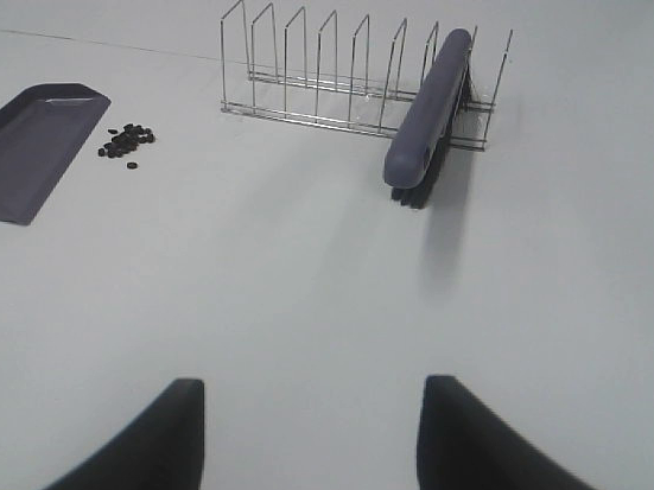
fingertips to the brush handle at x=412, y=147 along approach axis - 0.311 m.
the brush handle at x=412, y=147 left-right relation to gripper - Right.
